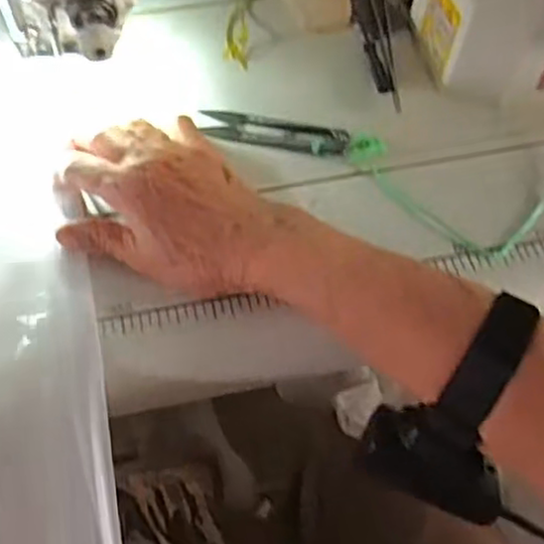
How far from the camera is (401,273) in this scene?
34.8 centimetres

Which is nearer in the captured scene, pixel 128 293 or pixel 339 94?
pixel 128 293

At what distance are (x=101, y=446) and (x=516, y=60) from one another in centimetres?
31.8

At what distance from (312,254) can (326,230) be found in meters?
0.022

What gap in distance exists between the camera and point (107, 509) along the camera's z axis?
34.9 cm

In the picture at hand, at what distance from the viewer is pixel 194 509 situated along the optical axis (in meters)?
0.752

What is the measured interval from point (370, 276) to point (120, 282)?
0.454 ft

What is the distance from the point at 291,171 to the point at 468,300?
0.446 feet

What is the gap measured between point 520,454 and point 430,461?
42 mm

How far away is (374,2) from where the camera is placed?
1.607ft

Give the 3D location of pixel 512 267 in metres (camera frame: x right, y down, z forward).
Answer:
(0.133, -0.004, 0.402)

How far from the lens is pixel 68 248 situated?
0.388 m

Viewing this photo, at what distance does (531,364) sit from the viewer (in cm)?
32.0

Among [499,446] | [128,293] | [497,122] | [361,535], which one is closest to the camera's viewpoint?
[499,446]

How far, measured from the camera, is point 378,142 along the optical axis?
436 millimetres

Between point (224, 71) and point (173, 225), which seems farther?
point (224, 71)

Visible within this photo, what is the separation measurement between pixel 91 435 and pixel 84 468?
1.6 centimetres

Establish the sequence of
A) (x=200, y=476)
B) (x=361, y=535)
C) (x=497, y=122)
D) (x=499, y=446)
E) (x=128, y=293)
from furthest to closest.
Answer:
(x=200, y=476) > (x=361, y=535) > (x=497, y=122) > (x=128, y=293) > (x=499, y=446)

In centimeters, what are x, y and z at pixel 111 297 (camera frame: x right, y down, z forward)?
(-8.8, 1.3, 38.2)

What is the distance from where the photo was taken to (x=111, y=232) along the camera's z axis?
377 mm

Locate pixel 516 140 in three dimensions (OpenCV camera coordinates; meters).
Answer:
(0.152, -0.083, 0.438)

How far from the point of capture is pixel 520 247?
16.00 inches
